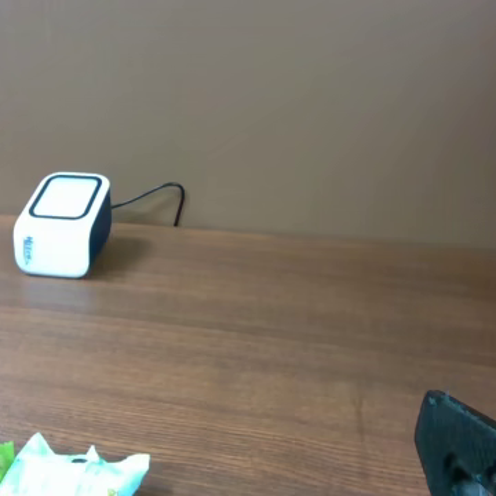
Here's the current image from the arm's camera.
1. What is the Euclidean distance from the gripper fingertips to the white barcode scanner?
The separation between the fingertips and the white barcode scanner measures 43.0 cm.
